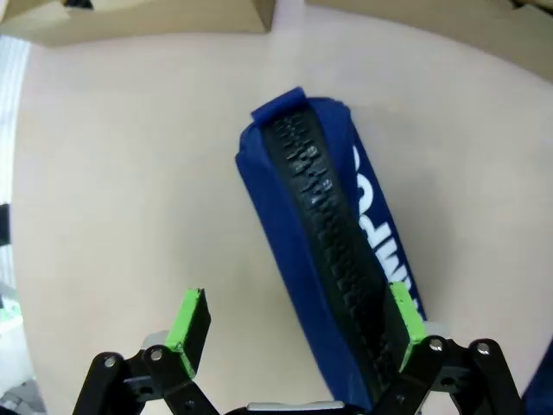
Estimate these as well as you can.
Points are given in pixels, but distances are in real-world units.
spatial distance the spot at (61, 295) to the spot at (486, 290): 40.5 centimeters
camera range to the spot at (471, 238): 20.9 centimeters
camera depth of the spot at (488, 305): 21.3 centimeters
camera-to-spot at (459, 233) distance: 21.0 centimeters
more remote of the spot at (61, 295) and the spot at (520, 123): The spot at (61, 295)
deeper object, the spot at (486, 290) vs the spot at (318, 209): The spot at (486, 290)
